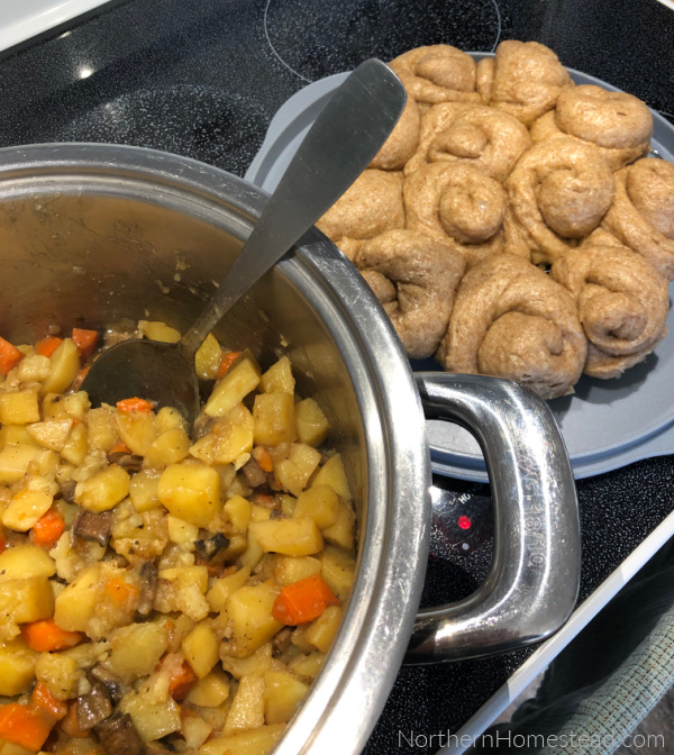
which is larger the pot handle at x=519, y=522 or the orange carrot piece at x=303, y=601
the pot handle
Tell me the distance from the viewpoint to the metal spoon at x=266, y=242. Report lengths in inches. Round it.
roughly 13in
Tell me the width of the potato chunk at x=191, y=492 in the real world. Report lengths in inches. Round it.
roughly 1in
